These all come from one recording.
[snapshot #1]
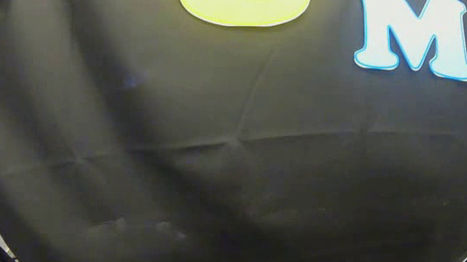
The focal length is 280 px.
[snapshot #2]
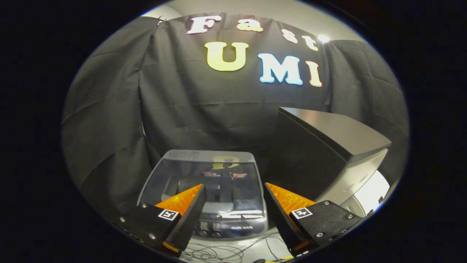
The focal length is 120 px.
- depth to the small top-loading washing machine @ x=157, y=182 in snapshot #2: 32 cm.
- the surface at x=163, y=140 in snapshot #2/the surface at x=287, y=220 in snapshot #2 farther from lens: The surface at x=163, y=140 in snapshot #2.
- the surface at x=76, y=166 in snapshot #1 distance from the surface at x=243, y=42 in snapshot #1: 44 cm.
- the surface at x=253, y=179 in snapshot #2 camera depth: 37 cm.
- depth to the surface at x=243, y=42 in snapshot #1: 56 cm.
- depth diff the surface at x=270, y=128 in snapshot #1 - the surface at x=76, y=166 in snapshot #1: 9 cm.
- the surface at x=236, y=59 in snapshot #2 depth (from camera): 69 cm.
